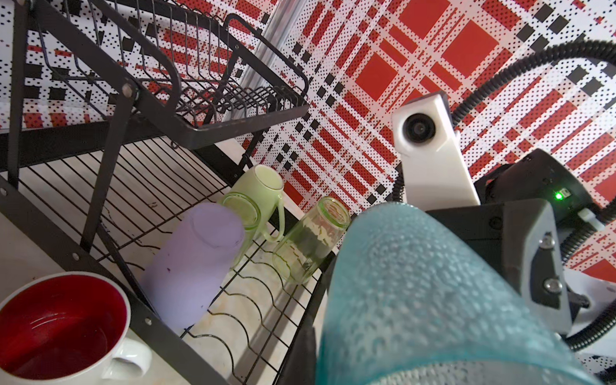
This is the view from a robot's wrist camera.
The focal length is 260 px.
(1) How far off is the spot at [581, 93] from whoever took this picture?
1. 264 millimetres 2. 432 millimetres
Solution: 2
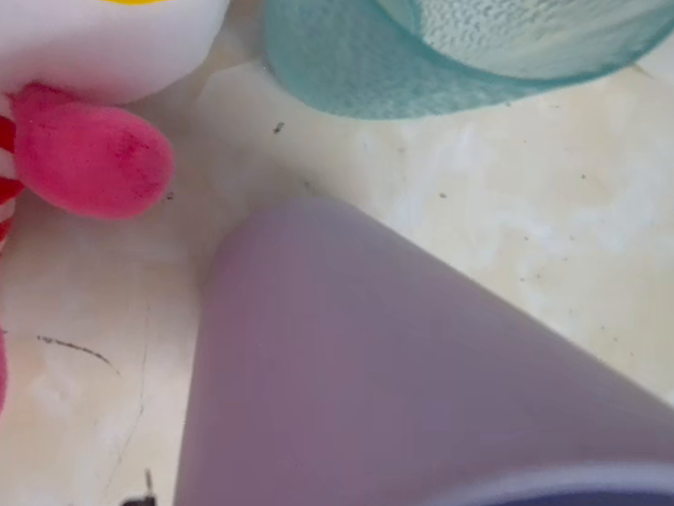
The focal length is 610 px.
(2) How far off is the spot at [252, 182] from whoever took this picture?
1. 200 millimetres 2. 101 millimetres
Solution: 1
